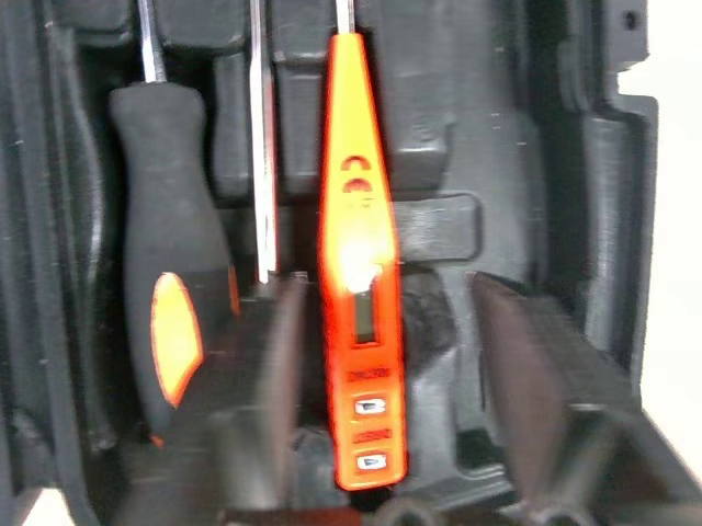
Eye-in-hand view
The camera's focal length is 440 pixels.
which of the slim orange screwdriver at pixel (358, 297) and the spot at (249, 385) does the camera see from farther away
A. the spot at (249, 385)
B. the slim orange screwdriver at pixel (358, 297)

B

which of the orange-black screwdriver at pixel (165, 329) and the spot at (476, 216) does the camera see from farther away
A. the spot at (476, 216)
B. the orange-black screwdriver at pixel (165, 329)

A

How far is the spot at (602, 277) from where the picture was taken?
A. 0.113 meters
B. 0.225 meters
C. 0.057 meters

A

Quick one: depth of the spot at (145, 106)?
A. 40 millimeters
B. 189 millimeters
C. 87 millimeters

C

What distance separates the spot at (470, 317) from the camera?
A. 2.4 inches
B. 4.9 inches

B

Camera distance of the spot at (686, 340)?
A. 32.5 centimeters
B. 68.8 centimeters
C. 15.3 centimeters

C

